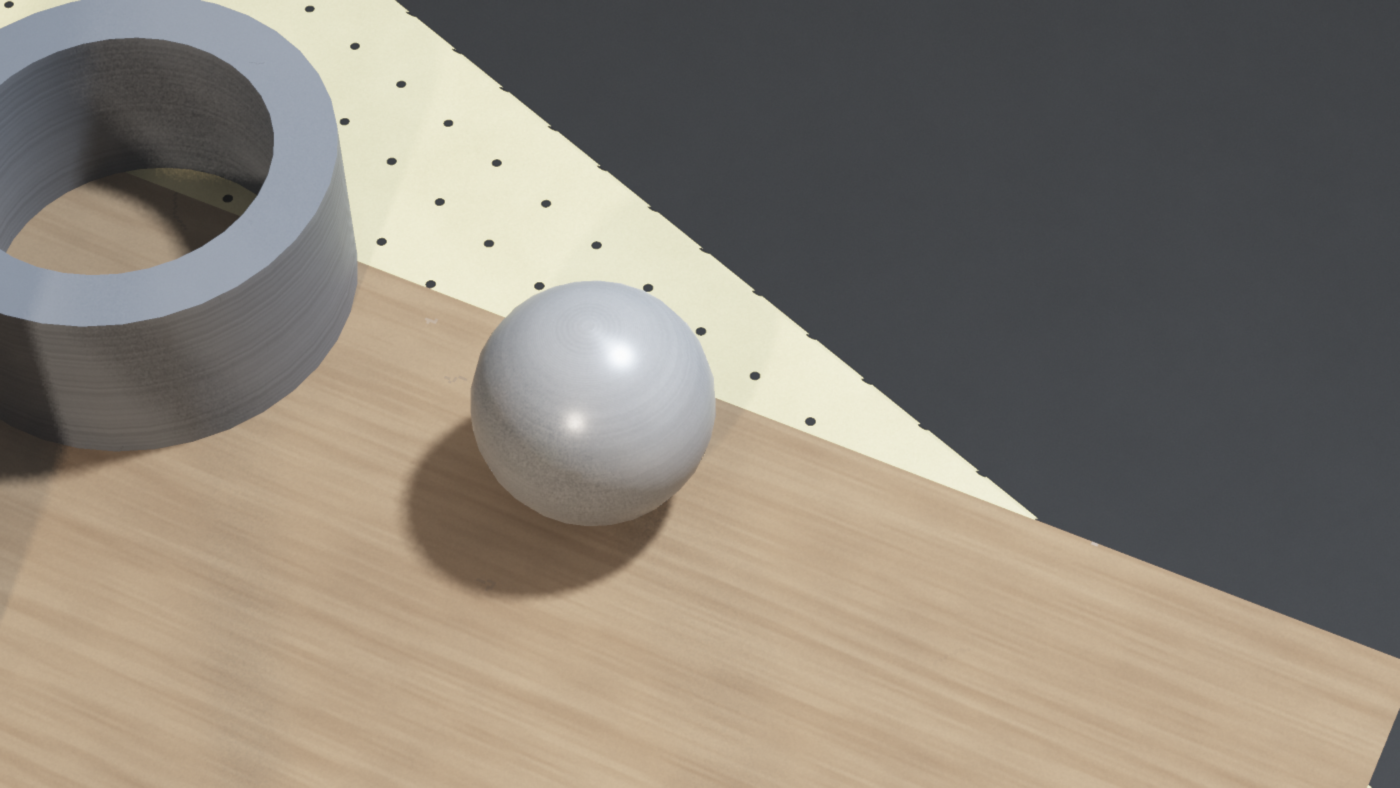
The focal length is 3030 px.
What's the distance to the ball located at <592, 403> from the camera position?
approx. 67.2 cm

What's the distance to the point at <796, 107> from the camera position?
approx. 201.7 cm

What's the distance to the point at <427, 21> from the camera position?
approx. 206.9 cm

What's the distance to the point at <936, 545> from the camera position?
approx. 71.0 cm

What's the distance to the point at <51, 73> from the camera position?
approx. 74.7 cm

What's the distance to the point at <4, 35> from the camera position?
approx. 74.7 cm

